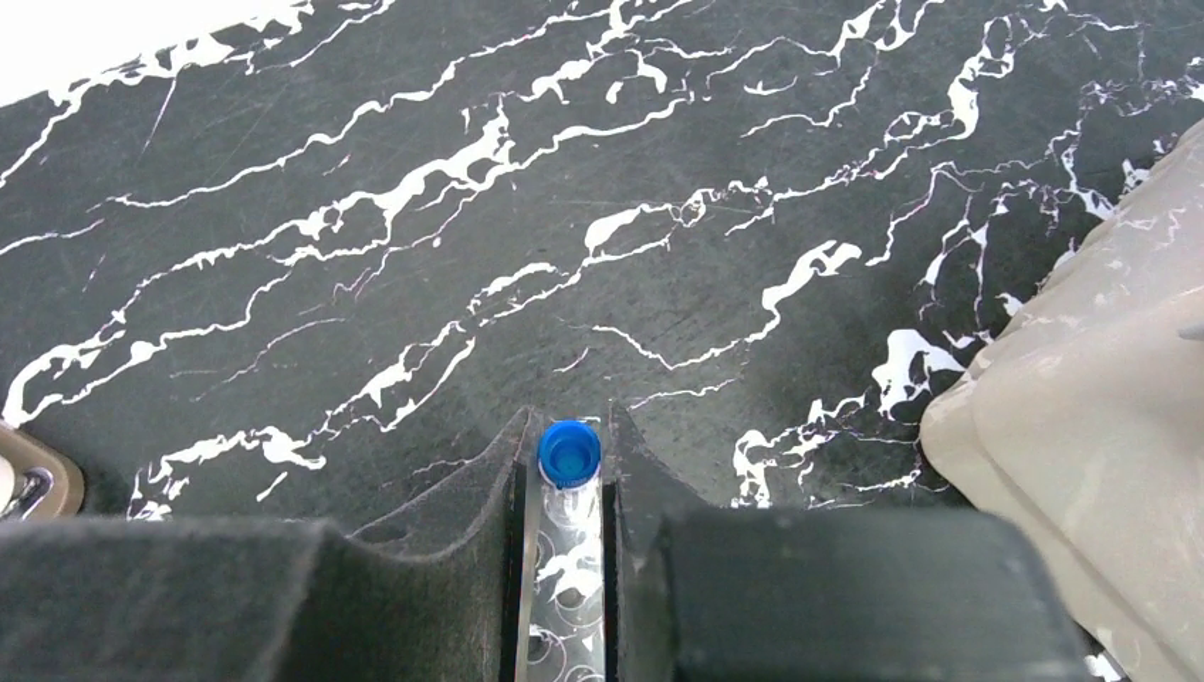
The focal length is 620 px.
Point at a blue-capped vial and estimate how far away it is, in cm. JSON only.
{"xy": [570, 446], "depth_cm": 12.2}
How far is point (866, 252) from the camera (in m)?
0.256
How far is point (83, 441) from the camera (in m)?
0.191
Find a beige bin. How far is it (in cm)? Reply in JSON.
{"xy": [1064, 432], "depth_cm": 16.3}
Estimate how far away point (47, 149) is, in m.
0.216
